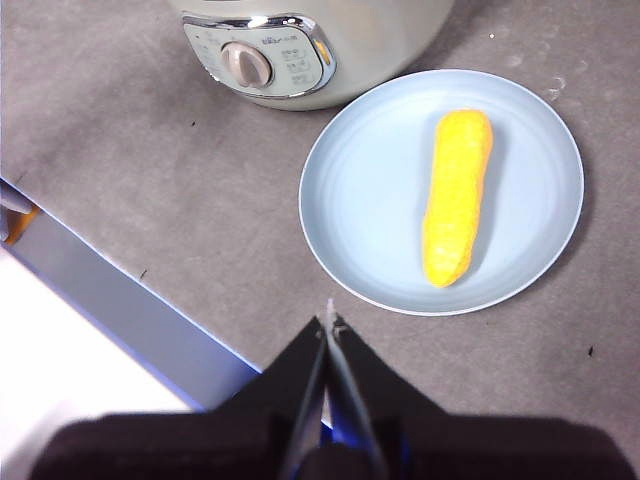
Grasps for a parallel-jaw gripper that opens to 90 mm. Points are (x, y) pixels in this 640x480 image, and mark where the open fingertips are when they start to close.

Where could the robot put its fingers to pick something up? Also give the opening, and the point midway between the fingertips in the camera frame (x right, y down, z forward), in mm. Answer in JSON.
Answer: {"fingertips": [[417, 200], [498, 207]], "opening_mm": 56, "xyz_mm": [92, -25, 325]}

